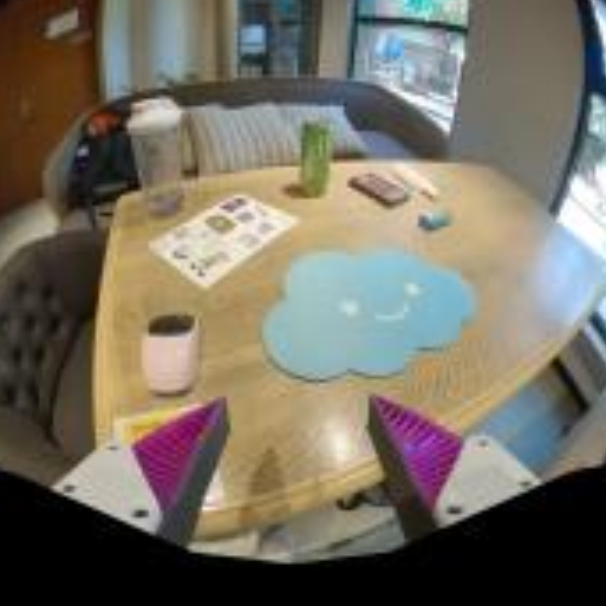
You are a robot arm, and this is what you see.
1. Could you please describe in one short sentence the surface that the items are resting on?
The items are resting on a light brown wooden table.
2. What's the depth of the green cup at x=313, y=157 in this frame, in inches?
20.8 in.
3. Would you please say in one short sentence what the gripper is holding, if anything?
The gripper is open and is not holding anything.
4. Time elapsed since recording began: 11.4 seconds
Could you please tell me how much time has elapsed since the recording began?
11.4 seconds
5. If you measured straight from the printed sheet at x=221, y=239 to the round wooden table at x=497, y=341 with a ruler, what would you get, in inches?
17.5 in.
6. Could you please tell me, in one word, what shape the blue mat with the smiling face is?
Cloud
